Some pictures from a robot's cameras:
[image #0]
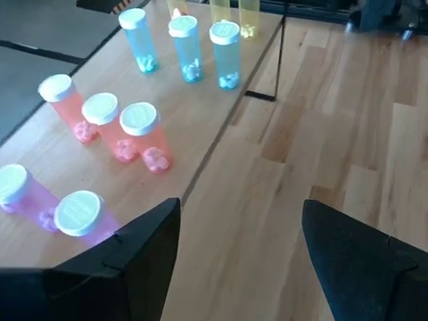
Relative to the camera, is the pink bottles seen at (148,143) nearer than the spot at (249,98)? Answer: yes
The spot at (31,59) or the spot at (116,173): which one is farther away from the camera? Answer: the spot at (31,59)
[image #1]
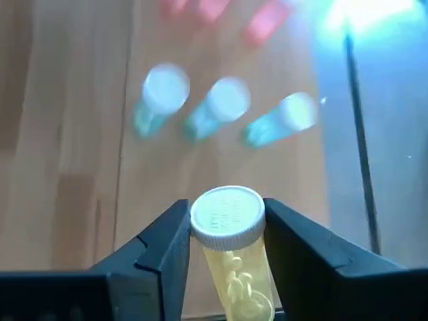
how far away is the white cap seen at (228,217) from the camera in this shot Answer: 9.4 cm
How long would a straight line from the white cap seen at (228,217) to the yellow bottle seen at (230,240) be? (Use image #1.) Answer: 0.8 cm
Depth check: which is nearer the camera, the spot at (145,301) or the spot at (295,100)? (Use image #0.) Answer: the spot at (145,301)
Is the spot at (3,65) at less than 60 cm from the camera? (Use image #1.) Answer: yes
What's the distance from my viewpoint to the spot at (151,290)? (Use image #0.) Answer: 7.3 cm
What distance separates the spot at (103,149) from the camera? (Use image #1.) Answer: 34.6 cm
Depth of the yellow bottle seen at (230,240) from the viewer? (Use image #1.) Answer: 8.9 cm
